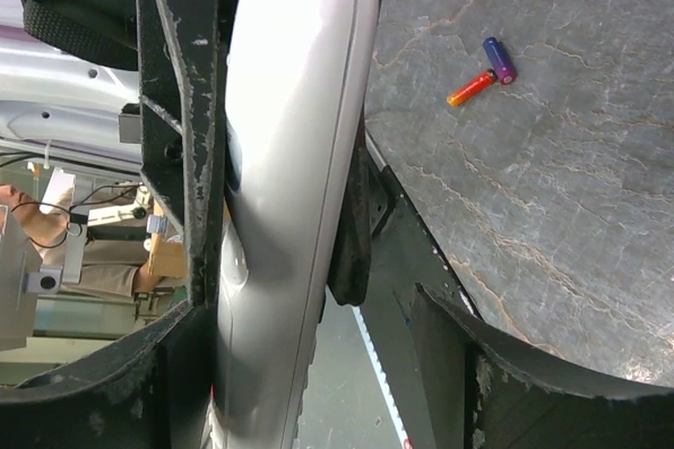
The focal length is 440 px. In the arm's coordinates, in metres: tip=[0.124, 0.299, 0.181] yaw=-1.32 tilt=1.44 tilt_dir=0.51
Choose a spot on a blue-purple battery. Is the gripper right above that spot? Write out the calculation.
Blue-purple battery: at (498, 55)
Where the gripper would land: (618, 331)
Offset right in the picture ≈ -0.024 m
Offset up in the picture ≈ 0.200 m
Picture right, in the arm's axes = (cos(yaw), sin(yaw)) = (cos(-1.32), sin(-1.32)) = (0.248, -0.969)
Picture up, in the arm's axes = (-sin(yaw), cos(yaw)) = (0.969, 0.248)
Move = offset right × picture right + offset up × picture up = -0.024 × (0.248, -0.969) + 0.200 × (0.969, 0.248) = (0.188, 0.073) m
Goal = tip + move = (0.124, 0.299) + (0.188, 0.073) = (0.312, 0.372) m
Distance to move = √(0.188² + 0.073²) = 0.202 m
Lined up (within 0.02 m)? 0.202 ≥ 0.02, so no
